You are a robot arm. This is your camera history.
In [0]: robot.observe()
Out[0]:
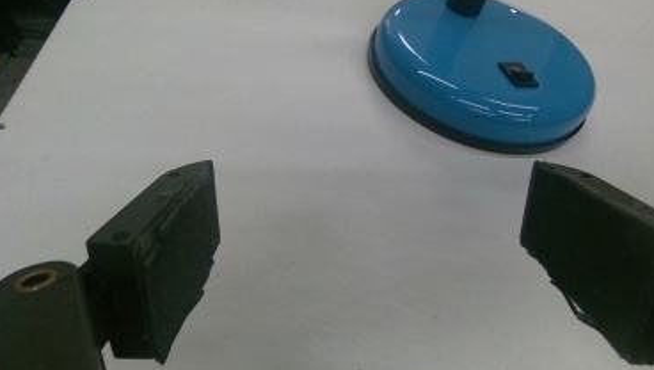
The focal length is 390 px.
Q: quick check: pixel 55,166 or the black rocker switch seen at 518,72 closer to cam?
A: That would be pixel 55,166.
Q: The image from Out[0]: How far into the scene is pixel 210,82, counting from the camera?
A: It's about 21.6 centimetres away.
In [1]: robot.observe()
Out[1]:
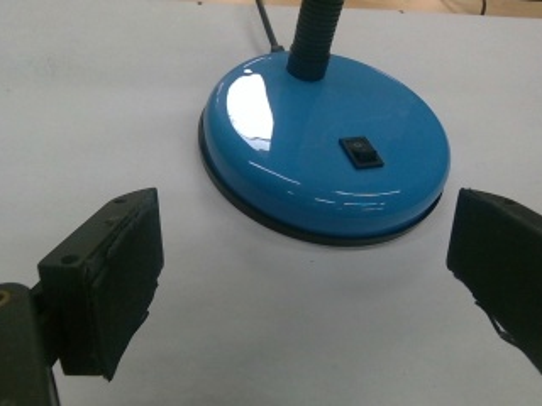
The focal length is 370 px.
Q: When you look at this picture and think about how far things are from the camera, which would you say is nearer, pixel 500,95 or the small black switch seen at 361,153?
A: I'd say the small black switch seen at 361,153.
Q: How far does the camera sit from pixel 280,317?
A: Around 15.2 centimetres.
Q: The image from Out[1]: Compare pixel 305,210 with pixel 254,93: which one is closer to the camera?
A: Pixel 305,210 sits closer.
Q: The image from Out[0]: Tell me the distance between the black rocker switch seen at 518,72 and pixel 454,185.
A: They're about 7.8 centimetres apart.
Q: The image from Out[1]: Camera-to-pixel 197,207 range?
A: It's about 18.0 centimetres away.
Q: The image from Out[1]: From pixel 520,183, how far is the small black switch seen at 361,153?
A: Around 12.0 centimetres, point to point.
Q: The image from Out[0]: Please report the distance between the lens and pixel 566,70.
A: 22.9 centimetres, roughly.
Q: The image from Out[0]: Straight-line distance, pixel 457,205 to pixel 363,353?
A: approx 8.5 centimetres
